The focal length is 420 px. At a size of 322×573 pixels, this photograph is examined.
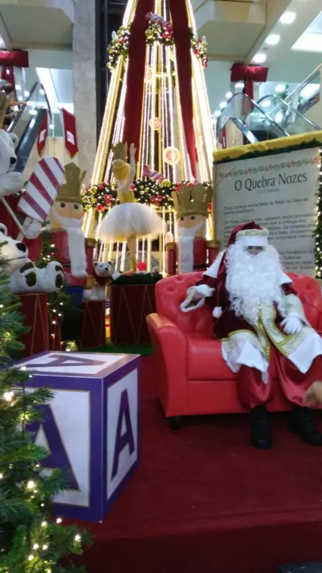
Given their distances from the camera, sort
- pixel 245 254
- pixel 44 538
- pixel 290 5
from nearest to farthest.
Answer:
1. pixel 44 538
2. pixel 245 254
3. pixel 290 5

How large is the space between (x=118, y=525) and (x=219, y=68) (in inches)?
529

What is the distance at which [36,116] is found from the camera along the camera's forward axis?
6082mm

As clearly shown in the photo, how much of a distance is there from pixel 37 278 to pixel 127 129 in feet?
15.2

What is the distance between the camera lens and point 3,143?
2.51 meters

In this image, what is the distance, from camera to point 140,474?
1.98m

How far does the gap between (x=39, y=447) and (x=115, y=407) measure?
580 mm

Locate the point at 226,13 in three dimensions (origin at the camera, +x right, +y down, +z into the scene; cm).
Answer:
(161, -668, 1027)

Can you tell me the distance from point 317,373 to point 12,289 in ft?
6.34

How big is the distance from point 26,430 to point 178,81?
6454 mm

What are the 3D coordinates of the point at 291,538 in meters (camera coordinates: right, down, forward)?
(0.49, 0.94, 1.57)

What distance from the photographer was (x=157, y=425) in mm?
2613

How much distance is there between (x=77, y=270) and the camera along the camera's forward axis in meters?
4.46

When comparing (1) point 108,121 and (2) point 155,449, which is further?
(1) point 108,121

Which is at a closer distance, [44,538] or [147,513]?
[44,538]

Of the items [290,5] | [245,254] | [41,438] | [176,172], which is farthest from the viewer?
[290,5]

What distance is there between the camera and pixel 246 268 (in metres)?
2.67

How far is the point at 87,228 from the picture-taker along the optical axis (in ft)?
20.6

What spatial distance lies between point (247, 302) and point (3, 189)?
1.64 meters

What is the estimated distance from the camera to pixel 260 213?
17.8ft

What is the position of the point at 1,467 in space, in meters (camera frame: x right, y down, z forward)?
(-0.41, 0.46, 1.08)

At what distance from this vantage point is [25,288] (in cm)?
274

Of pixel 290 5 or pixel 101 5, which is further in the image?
pixel 101 5
